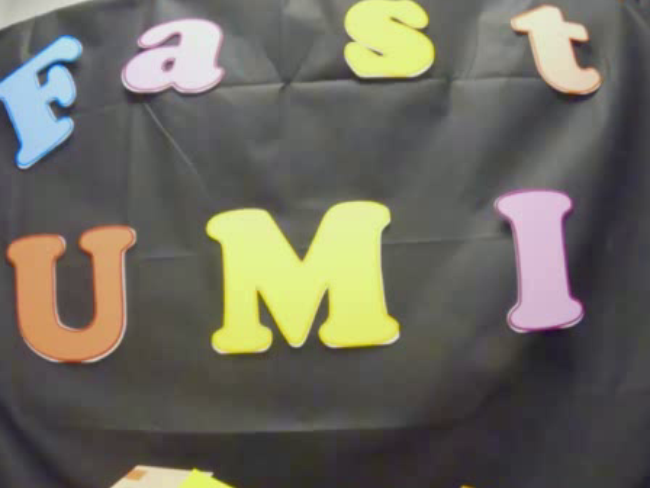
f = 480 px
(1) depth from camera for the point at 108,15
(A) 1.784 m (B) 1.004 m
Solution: (B) 1.004 m
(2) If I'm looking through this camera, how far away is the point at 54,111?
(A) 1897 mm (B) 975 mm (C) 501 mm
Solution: (B) 975 mm
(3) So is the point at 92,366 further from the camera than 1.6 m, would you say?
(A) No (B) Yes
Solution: (A) No
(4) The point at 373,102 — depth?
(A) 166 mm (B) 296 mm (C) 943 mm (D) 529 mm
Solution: (C) 943 mm
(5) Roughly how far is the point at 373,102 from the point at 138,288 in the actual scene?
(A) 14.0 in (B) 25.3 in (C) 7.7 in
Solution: (B) 25.3 in
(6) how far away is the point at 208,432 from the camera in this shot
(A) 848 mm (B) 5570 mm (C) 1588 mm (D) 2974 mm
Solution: (A) 848 mm
